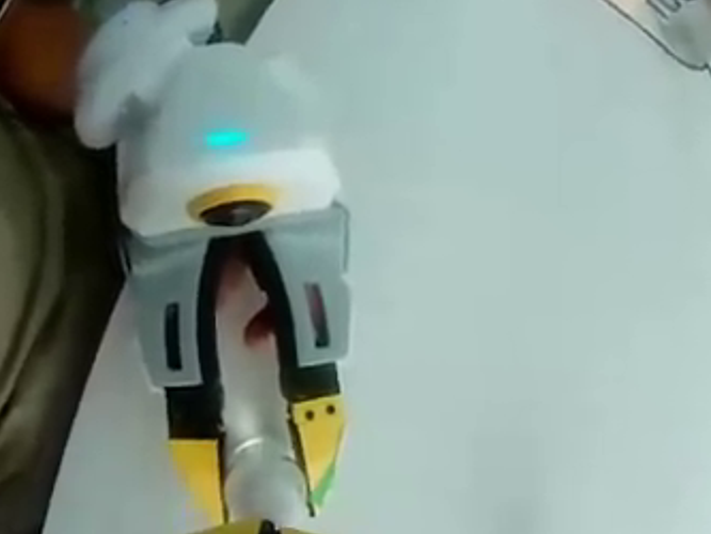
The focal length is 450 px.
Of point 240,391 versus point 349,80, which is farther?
point 349,80

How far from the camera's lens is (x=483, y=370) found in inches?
10.36

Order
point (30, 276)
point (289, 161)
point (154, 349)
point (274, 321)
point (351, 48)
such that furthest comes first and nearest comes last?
point (351, 48)
point (30, 276)
point (274, 321)
point (154, 349)
point (289, 161)

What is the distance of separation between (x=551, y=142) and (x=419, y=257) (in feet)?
0.528

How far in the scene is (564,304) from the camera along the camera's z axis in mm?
291

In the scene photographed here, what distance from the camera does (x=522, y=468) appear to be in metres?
0.254

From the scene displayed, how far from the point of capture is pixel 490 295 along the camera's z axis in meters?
0.277

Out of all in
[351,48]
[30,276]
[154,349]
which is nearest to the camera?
[154,349]

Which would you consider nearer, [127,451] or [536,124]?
[127,451]

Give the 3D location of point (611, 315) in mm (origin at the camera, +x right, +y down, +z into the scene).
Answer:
(194, 31, 301)

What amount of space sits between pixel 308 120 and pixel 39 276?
0.205 m

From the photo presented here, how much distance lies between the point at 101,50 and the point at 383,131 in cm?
19.9

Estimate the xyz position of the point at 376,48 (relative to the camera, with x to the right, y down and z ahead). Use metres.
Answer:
(0.020, -0.161, 0.307)

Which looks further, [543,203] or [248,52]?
[543,203]

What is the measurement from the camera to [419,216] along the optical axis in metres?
0.278

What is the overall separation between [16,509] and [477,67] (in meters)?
0.467

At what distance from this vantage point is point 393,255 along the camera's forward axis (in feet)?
0.876

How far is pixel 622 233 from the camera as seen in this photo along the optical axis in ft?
1.065

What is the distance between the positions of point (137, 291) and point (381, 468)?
0.159m

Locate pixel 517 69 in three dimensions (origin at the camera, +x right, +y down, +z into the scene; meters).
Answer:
(0.140, -0.166, 0.340)

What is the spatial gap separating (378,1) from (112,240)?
27.4 cm

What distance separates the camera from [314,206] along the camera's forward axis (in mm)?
153

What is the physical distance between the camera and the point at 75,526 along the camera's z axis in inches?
7.11
